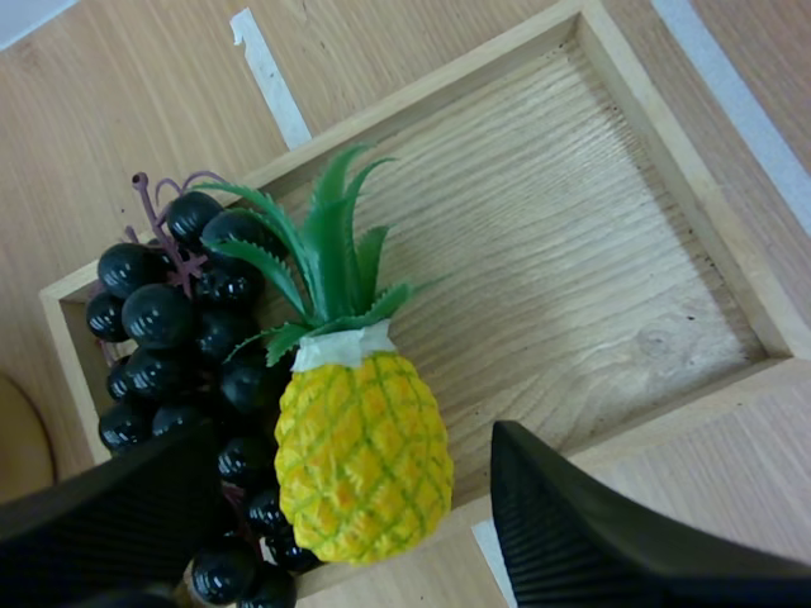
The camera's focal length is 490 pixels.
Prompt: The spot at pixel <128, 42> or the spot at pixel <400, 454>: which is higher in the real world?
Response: the spot at pixel <400, 454>

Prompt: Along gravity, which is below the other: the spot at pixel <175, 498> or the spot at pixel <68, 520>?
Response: the spot at pixel <175, 498>

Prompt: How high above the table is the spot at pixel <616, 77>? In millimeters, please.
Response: 19 millimeters

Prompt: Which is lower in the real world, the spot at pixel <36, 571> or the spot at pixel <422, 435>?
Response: the spot at pixel <422, 435>

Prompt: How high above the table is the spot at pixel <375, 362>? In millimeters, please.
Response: 55 millimeters

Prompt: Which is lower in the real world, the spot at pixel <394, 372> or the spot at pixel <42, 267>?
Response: the spot at pixel <42, 267>

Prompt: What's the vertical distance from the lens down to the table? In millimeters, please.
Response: 204 millimeters

